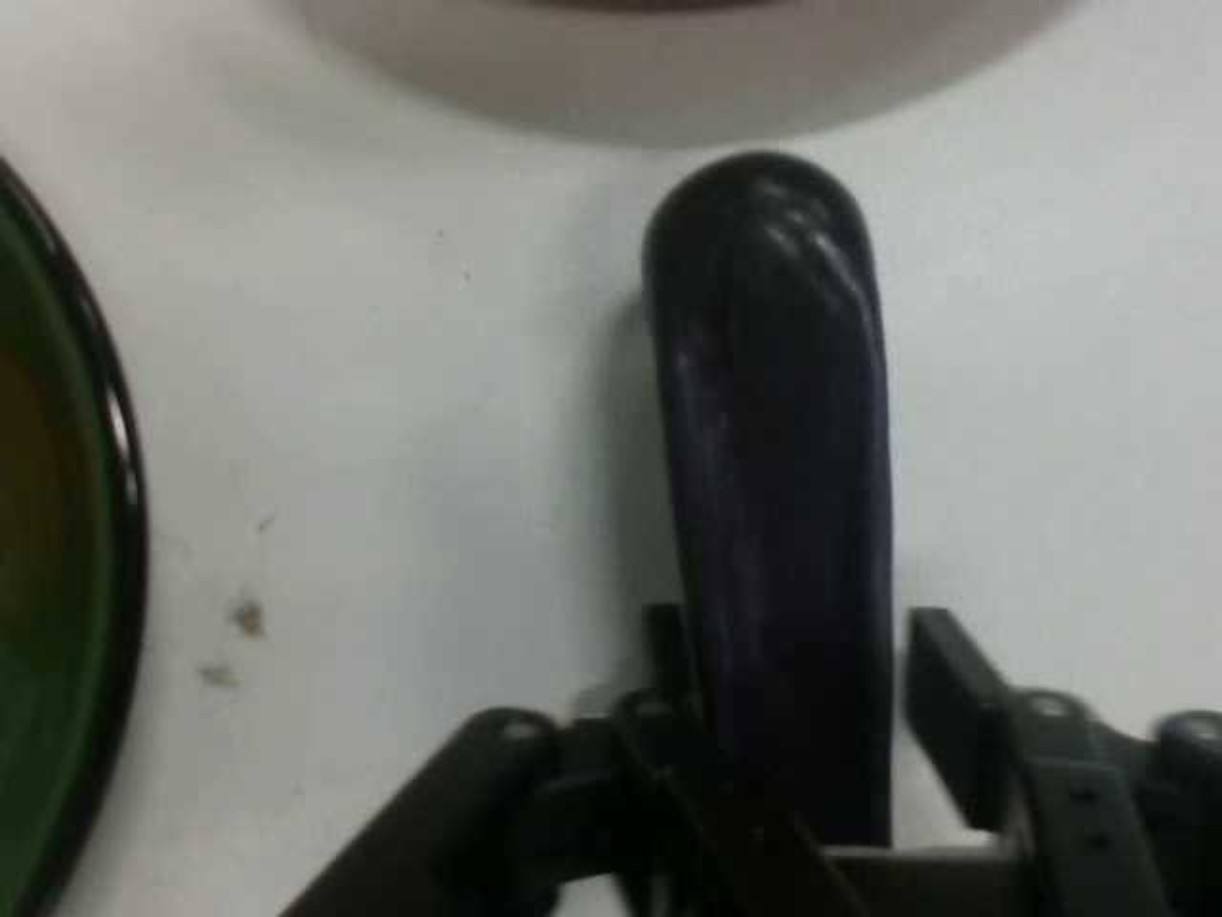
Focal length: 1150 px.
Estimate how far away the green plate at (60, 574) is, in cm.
21.1
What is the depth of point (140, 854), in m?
0.21
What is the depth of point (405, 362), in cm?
23.1
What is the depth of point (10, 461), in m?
0.22
